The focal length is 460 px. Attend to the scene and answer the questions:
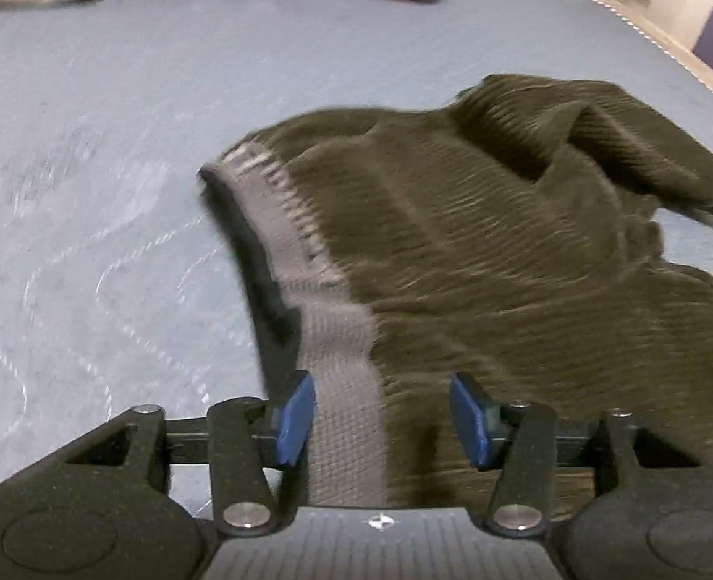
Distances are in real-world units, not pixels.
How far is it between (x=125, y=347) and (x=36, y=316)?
7.1 cm

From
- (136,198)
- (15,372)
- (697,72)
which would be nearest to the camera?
(15,372)

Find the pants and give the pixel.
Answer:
(521,259)

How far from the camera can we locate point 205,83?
44.2cm

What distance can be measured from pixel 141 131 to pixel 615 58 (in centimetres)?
99.9

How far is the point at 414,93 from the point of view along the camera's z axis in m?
0.50

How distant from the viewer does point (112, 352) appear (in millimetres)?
247

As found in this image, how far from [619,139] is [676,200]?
12.8 cm

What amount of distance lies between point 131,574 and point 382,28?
2.388ft

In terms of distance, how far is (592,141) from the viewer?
409 millimetres

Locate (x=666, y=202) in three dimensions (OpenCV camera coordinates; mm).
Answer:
(365, -103, 455)

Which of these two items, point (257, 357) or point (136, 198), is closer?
point (257, 357)

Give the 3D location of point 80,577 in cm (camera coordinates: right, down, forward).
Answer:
(-3.8, 3.9, 4.6)

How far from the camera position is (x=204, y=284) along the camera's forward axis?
11.44 inches

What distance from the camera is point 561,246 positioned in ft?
1.06

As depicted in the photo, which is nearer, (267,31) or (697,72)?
(267,31)

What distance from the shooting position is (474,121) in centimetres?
41.0

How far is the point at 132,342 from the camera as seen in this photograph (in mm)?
254

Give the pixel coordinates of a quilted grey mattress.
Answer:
(58, 179)
